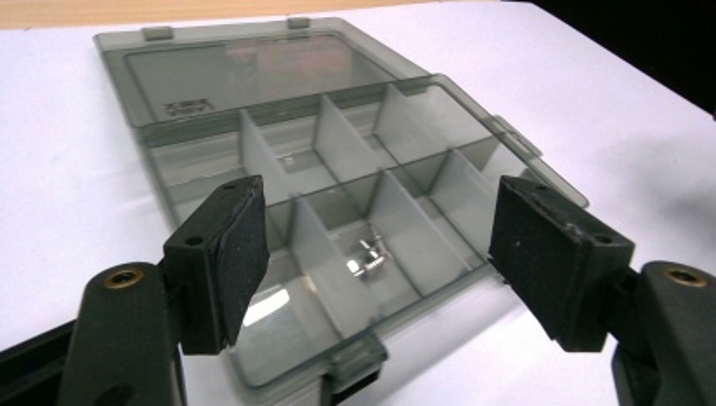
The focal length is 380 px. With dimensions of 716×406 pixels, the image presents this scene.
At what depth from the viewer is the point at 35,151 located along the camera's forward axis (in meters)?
0.20

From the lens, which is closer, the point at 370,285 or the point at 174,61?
the point at 370,285

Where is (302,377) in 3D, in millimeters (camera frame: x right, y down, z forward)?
(-18, 56, 121)

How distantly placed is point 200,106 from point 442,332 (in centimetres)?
18.4

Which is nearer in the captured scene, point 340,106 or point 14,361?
point 14,361

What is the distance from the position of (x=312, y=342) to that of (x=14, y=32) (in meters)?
0.29

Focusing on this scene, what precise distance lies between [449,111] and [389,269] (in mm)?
125

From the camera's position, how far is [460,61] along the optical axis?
0.37m

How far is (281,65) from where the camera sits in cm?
29.5

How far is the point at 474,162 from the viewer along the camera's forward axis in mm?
237

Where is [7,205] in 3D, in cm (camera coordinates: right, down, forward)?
(-16.5, 0.1, 17.6)

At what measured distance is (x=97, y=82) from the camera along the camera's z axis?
24.2 centimetres

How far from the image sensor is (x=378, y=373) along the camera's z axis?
15.3 cm

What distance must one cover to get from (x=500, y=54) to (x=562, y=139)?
0.14 m

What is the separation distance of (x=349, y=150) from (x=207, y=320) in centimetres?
14.7

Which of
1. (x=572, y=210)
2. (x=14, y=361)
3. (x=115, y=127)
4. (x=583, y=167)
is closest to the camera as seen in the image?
(x=14, y=361)

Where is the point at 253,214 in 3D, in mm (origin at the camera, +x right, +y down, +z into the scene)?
(-26, 3, 93)

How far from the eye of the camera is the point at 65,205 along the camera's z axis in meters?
0.18

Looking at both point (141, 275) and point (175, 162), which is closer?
point (141, 275)

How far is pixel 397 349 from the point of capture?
0.17 m

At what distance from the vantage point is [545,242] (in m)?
0.08

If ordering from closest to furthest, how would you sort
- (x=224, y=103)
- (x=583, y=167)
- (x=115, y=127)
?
(x=115, y=127) → (x=224, y=103) → (x=583, y=167)

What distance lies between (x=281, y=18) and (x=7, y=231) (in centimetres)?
27.5
